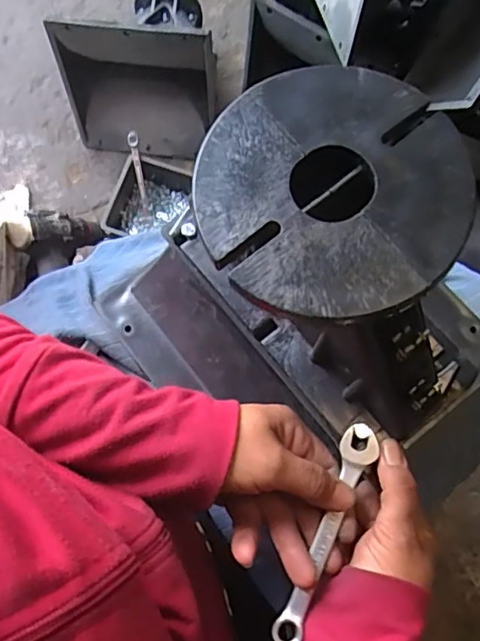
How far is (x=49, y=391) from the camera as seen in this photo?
309 millimetres

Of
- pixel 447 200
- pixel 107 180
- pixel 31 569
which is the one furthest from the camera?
pixel 107 180

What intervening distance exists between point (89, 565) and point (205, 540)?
0.685 ft

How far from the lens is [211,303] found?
43.1cm

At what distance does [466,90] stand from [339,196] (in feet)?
1.76

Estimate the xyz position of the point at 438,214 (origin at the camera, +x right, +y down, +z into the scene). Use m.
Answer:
(0.084, -0.045, 0.239)

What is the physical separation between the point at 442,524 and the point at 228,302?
1.930 feet

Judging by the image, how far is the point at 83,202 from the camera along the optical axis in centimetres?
96.2

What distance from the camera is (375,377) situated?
0.32 meters

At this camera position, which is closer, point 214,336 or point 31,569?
point 31,569

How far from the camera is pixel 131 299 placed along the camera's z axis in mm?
454

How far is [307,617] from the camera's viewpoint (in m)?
0.33

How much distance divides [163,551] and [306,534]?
3.63 inches

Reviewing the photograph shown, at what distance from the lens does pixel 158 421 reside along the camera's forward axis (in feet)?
1.00

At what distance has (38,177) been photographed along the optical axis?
98.0 cm

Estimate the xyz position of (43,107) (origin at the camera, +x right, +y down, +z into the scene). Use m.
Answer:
(-0.354, -0.382, 1.028)

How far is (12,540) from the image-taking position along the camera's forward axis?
0.650 ft

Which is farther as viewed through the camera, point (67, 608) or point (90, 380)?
point (90, 380)

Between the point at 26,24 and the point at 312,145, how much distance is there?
1.03 m

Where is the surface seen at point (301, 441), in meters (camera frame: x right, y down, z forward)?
(0.037, 0.073, 0.337)

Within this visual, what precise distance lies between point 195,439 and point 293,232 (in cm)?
13.0

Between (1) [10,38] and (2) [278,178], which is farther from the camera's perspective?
(1) [10,38]

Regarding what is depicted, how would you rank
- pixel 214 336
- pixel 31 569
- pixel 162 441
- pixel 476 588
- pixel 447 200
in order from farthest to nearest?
pixel 476 588 > pixel 214 336 > pixel 162 441 > pixel 447 200 > pixel 31 569
